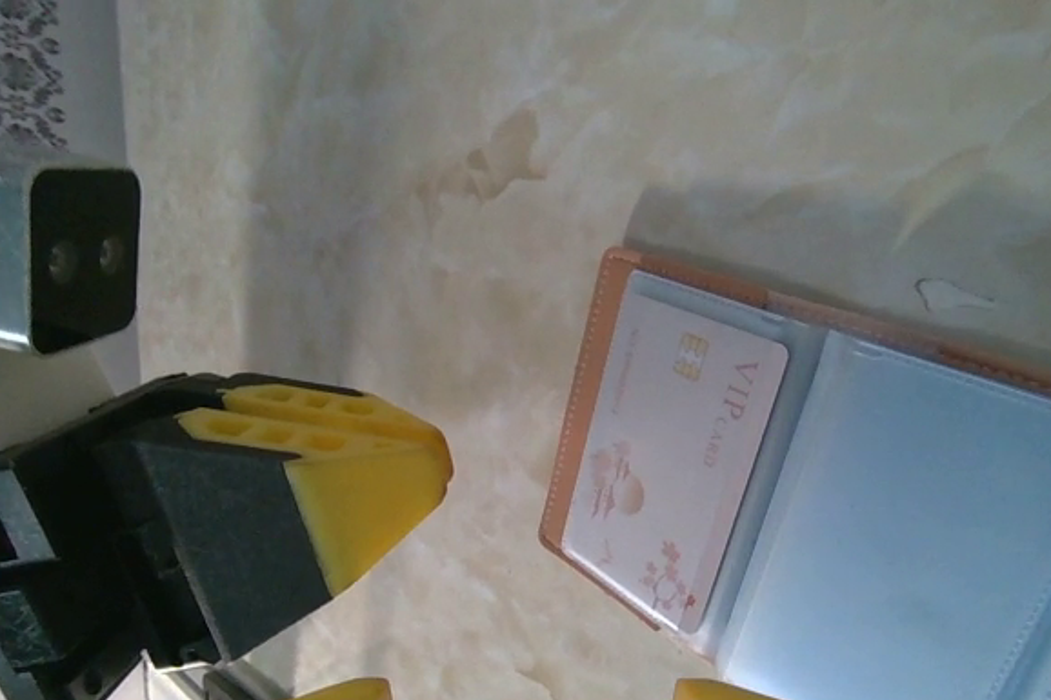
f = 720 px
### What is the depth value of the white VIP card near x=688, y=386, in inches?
approximately 7.7 inches

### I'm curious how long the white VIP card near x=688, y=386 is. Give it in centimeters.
approximately 8.6 centimeters

